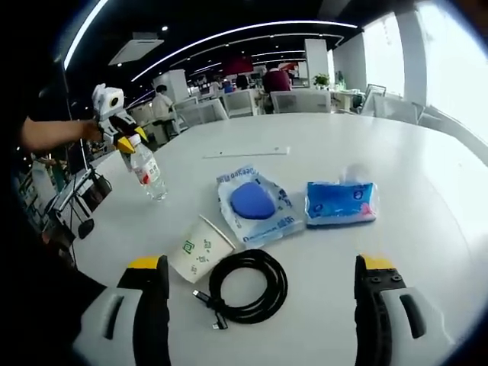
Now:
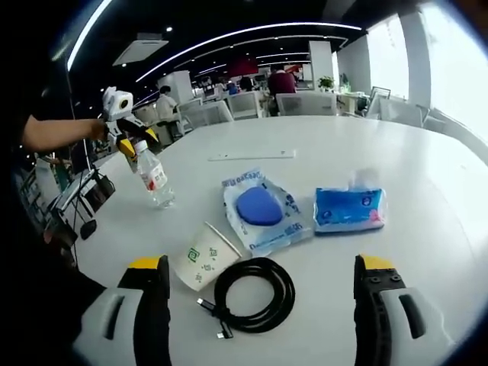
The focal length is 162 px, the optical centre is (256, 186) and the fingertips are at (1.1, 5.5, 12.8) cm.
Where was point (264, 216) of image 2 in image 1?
[257, 210]
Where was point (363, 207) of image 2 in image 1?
[354, 201]
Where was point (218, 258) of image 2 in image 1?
[212, 249]
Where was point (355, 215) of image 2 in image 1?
[347, 208]
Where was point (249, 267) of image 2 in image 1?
[244, 259]
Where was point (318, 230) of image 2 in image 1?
[309, 223]
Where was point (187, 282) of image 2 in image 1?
[183, 274]
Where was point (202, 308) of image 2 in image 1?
[197, 299]
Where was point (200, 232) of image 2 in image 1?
[195, 225]
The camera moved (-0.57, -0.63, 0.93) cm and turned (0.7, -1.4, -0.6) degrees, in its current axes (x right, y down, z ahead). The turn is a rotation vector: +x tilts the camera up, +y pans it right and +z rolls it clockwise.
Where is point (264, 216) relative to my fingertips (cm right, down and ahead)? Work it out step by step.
Match in image 1: (257, 210)
Lens distortion: small
With the camera's turn undone = (257, 210) rotated by (-0.7, 1.4, 0.6) degrees = (261, 212)
Disparity in y = 212 - 216 = -4 px, too small to triangulate
Depth ~ 29.3 cm
Right of the camera = (x - centre x) * depth / focal length = (264 - 256) * 29.3 / 162 = 1.4 cm
Down from the camera = (y - centre y) * depth / focal length = (216 - 186) * 29.3 / 162 = 5.4 cm
From the fingertips = (right, down, depth) - fingertips = (1.4, 5.4, 29.3) - (1.1, 5.5, 12.8) = (0.3, -0.1, 16.5) cm
Between the fingers? no
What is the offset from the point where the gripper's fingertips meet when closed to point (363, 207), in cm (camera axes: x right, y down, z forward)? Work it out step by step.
Match in image 1: (354, 201)
Lens distortion: too large to triangulate
Depth ~ 24.4 cm
Right of the camera ~ 19.2 cm
Down from the camera ~ 3.8 cm
From the fingertips = (right, down, depth) - fingertips = (19.2, 3.8, 24.4) - (1.1, 5.5, 12.8) = (18.1, -1.7, 11.6) cm
Between the fingers? no
